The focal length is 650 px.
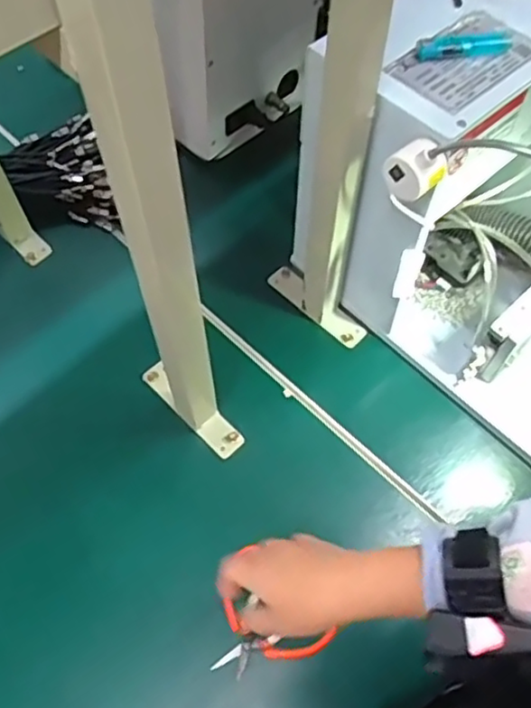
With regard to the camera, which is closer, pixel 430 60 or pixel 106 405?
pixel 430 60

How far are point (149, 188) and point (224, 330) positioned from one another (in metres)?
0.353

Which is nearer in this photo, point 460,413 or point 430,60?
point 430,60

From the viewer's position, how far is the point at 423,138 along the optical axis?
0.487 metres

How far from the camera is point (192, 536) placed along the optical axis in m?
0.630

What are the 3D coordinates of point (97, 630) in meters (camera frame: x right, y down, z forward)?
(-0.154, 0.254, 0.604)

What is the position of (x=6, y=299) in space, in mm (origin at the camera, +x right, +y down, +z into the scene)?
(-290, -61, 734)

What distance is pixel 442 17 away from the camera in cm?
55.9

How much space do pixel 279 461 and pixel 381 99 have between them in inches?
13.65

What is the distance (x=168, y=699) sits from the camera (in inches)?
23.46

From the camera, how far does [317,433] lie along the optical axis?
0.655 meters

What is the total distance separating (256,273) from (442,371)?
235mm

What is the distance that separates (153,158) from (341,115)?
19.5 centimetres

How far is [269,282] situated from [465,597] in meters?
0.437

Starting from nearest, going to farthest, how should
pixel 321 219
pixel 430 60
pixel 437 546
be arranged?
pixel 437 546 < pixel 430 60 < pixel 321 219

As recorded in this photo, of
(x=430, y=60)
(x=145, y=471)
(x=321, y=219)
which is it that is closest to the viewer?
(x=430, y=60)

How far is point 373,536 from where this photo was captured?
62.2cm

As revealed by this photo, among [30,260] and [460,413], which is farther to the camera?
[30,260]

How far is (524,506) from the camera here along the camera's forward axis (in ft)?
1.350

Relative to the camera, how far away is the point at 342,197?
553 mm

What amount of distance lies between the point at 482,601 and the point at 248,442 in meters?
0.310

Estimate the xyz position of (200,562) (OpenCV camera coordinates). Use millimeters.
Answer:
(-63, 200, 627)

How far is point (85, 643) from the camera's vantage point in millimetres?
598
